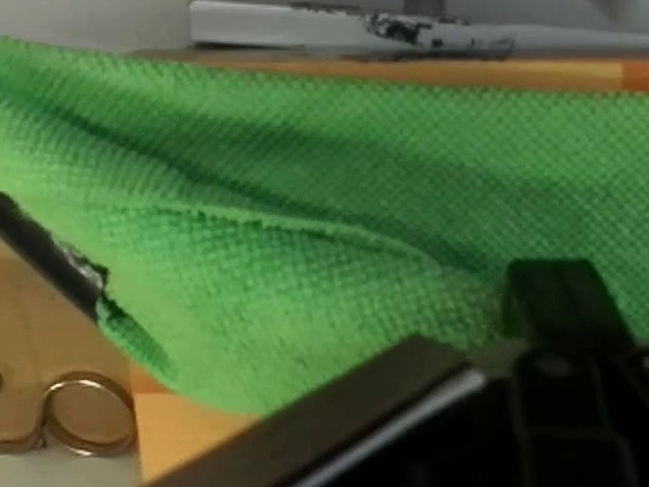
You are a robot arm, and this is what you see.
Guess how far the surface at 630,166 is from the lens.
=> 0.179 m from the camera.
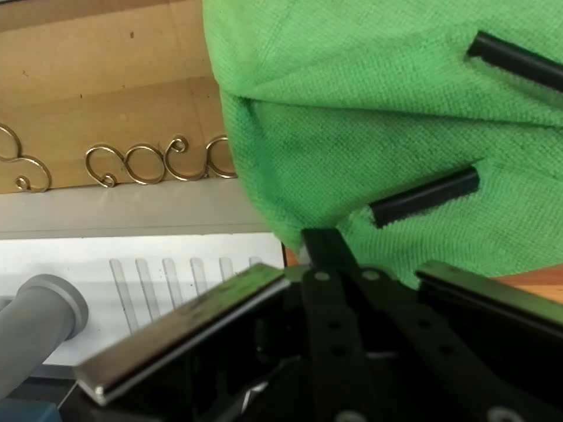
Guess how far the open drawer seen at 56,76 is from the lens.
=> 0.319 m from the camera.
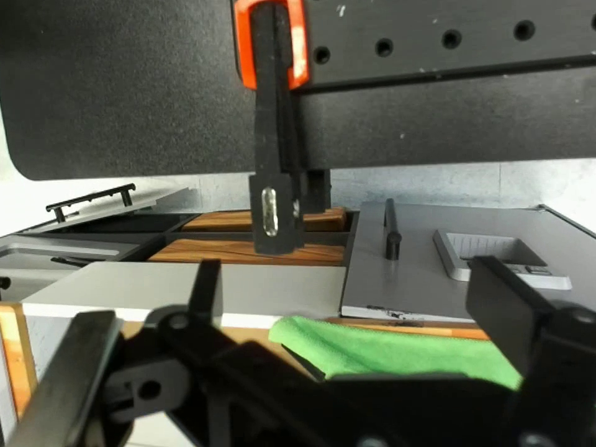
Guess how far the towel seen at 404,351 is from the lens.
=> 0.385 m from the camera.
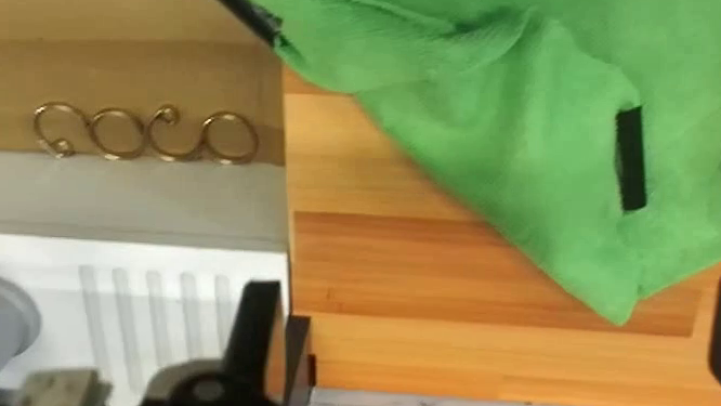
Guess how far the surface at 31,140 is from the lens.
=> 0.507 m from the camera.
